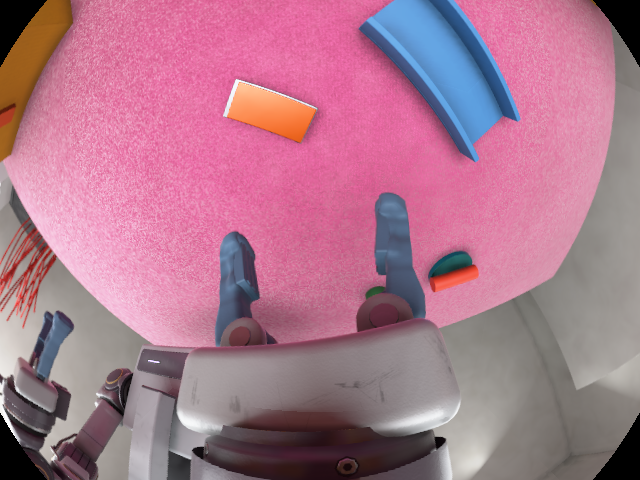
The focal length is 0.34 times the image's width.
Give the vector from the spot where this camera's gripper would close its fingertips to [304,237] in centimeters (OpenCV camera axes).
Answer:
(-2.2, 0.3, 25.9)

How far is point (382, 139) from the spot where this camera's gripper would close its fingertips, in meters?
0.222

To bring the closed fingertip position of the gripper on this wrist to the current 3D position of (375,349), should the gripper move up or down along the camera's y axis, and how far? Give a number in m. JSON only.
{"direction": "down", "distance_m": 0.031}

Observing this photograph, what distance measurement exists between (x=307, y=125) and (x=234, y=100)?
0.100 meters

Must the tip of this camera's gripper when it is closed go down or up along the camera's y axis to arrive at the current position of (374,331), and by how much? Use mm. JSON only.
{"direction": "down", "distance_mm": 29}

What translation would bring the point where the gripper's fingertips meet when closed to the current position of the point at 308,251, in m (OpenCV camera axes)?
(-0.016, 0.029, 0.281)

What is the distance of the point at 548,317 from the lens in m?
1.243

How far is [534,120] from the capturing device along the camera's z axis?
224 mm

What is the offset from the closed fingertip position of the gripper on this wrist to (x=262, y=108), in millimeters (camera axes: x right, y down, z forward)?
(-65, -155, 108)

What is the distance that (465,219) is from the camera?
14.64 inches

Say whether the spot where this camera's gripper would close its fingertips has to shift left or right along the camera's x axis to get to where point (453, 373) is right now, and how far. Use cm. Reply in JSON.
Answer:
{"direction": "right", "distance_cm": 3.4}

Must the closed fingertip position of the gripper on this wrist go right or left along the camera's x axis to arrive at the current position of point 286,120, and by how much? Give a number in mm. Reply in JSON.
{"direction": "left", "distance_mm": 36}

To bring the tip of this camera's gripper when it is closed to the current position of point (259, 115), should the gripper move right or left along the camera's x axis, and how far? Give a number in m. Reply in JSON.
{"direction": "left", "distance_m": 0.070}

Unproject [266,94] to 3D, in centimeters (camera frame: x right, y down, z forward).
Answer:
(-6.5, -17.6, 21.9)

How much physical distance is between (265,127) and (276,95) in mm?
44

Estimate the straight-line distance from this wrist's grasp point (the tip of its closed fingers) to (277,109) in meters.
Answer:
0.195

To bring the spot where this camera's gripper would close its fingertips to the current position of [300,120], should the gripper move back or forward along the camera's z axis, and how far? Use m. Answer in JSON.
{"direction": "forward", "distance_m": 0.122}

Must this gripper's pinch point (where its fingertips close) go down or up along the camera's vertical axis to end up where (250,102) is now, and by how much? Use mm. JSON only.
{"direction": "up", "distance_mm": 162}

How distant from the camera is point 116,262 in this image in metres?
0.401
